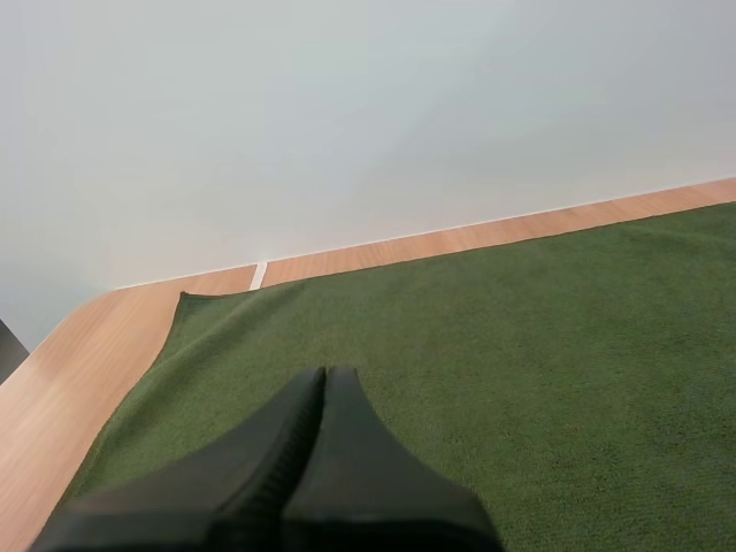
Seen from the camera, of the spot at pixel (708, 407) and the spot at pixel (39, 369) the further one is the spot at pixel (39, 369).
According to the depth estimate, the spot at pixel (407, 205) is 47 cm from the camera.
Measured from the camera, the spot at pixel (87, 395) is 36 cm away.
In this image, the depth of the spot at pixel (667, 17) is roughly 39 cm.
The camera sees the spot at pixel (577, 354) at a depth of 29 cm.
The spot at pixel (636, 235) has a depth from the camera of 40 cm.
